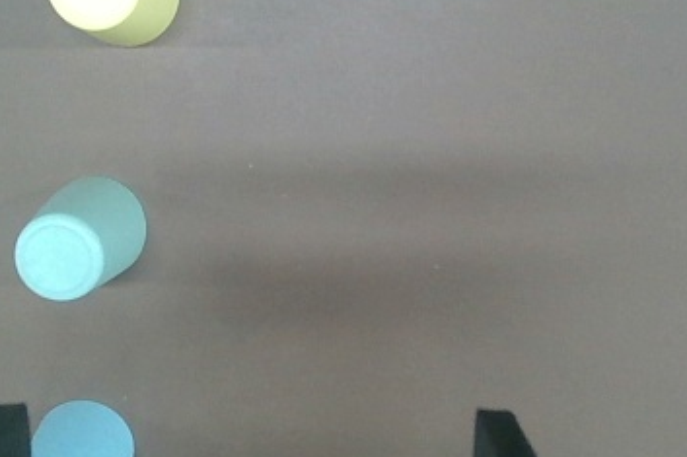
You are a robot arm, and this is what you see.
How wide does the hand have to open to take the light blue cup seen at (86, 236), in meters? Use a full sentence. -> The light blue cup seen at (86, 236) is approximately 0.067 m in width.
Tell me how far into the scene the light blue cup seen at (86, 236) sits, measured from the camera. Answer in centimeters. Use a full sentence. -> The estimated depth of the light blue cup seen at (86, 236) from the camera is 46.8 cm.
